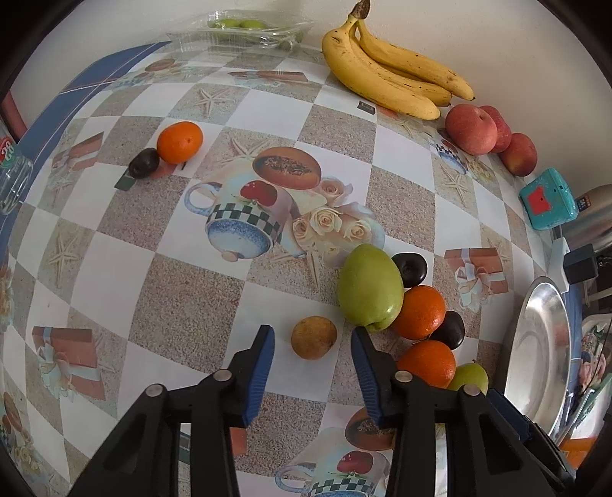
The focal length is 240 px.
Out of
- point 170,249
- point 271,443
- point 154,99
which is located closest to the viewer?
point 271,443

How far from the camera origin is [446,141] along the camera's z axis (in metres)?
0.230

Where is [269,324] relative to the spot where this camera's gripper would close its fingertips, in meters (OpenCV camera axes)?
(-0.024, -0.002, 0.006)

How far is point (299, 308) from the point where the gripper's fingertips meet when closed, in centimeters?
1.7

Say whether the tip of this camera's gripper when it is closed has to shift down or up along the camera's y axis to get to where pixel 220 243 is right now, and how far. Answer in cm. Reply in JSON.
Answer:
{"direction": "up", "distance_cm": 5.1}

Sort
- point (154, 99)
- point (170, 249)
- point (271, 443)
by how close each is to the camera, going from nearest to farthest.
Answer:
point (271, 443) → point (170, 249) → point (154, 99)

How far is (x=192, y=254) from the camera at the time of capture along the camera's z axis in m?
0.138

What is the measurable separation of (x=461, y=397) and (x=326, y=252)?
11.8 centimetres

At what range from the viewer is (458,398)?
64 mm

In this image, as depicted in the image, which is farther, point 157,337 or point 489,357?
point 489,357

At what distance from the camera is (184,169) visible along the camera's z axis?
0.498 feet

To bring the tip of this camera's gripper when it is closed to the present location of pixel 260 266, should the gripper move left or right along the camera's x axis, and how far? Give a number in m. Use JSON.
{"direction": "left", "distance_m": 0.031}

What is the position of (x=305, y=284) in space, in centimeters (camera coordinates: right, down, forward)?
(-0.3, 1.0, 14.8)

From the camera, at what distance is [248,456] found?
4.26 inches

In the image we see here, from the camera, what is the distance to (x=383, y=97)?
0.203 metres

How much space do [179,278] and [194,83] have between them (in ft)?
0.729

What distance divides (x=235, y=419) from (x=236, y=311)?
0.079 meters

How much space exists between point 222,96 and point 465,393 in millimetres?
285

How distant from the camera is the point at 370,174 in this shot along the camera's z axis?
0.181 metres

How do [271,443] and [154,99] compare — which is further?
[154,99]

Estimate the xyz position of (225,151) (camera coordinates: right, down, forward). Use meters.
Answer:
(-0.068, -0.094, 0.162)

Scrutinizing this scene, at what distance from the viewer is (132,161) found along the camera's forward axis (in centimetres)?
12.5

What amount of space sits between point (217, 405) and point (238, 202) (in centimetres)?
13.0

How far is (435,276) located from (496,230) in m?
0.129

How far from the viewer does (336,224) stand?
0.163 m

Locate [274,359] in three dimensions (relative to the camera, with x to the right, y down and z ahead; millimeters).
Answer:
(-21, 54, 131)

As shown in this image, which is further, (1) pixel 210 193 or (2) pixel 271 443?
(1) pixel 210 193
